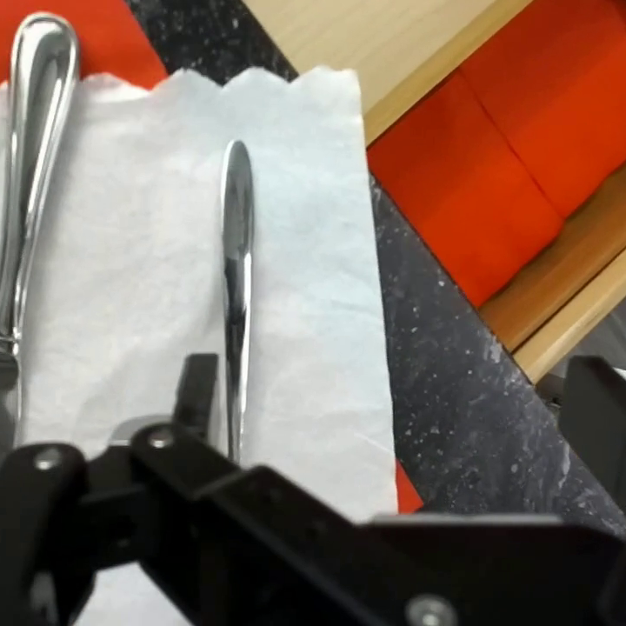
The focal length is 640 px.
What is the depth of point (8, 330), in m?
0.220
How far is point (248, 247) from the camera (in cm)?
23.8
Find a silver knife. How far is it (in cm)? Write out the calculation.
Pixel: (237, 188)
Opposite edges: (236, 141), (242, 432)
Apparent span = sqrt((242 - 236)^2 + (432 - 141)^2) = 291 px
Physical span: about 11.0 cm
Depth = focal length * physical span / apparent span = 640 * 11.0 / 291 = 24.2 cm
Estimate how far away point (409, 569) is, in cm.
7.5
